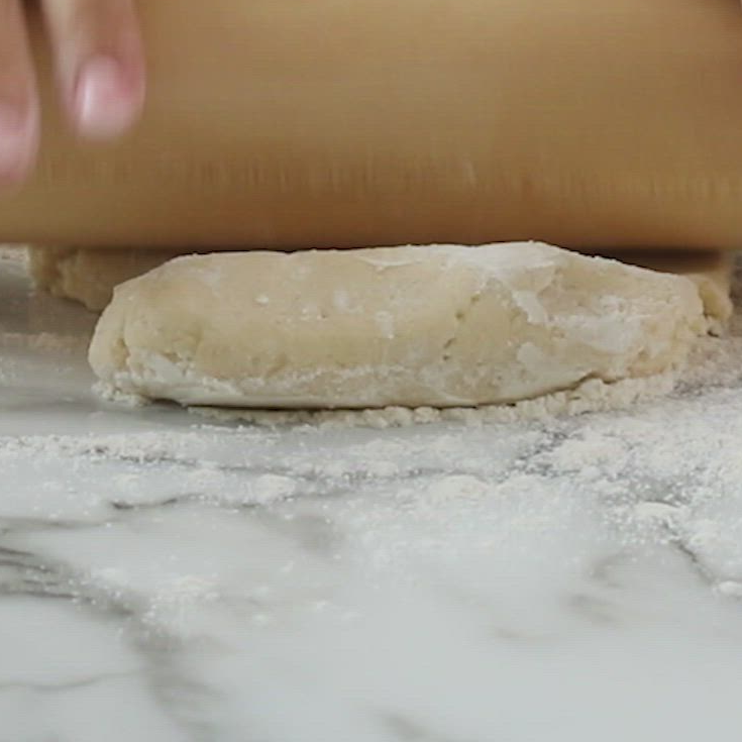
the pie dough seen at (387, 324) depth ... 52.4 centimetres
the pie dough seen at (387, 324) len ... 13.5 centimetres
